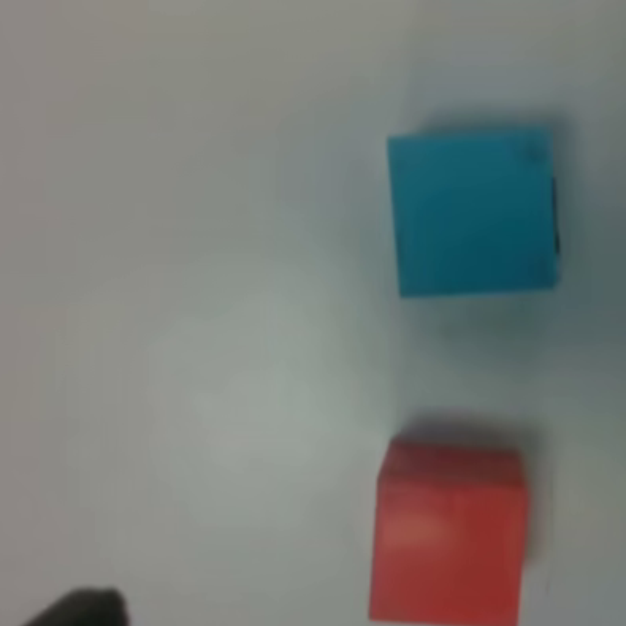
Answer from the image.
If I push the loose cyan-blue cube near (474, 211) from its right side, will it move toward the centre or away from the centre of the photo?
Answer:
toward the centre
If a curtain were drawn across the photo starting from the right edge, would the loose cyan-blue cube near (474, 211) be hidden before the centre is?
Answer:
yes
